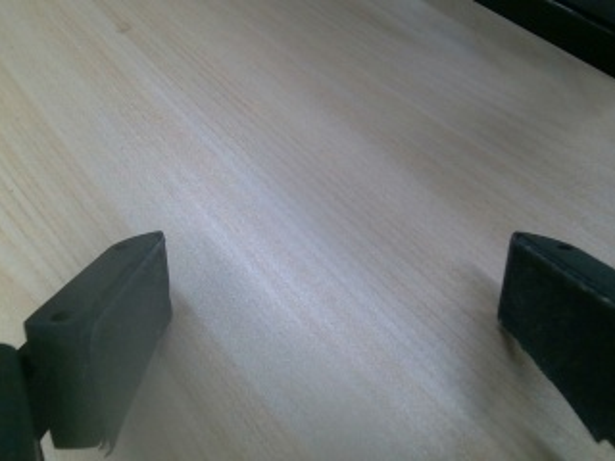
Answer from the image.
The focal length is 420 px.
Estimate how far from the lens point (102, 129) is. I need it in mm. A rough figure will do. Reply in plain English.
Its depth is about 130mm.
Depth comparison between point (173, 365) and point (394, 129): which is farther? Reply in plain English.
Probably point (394, 129).
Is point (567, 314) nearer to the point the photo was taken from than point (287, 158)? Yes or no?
yes
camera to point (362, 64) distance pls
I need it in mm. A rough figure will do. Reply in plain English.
Around 145mm.
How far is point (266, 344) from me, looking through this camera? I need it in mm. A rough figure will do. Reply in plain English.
Depth: 99mm.
